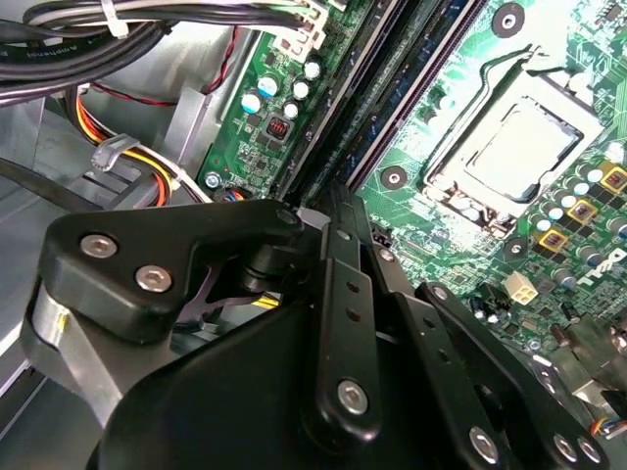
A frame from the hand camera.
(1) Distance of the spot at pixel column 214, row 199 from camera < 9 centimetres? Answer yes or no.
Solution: no
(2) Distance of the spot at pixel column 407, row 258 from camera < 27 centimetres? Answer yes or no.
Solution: yes
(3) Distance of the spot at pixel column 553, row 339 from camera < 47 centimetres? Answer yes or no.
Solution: yes
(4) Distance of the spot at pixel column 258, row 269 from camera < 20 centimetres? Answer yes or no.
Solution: yes
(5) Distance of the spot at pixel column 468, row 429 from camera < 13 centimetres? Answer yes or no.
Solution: yes
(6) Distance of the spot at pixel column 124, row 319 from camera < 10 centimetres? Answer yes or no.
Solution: yes
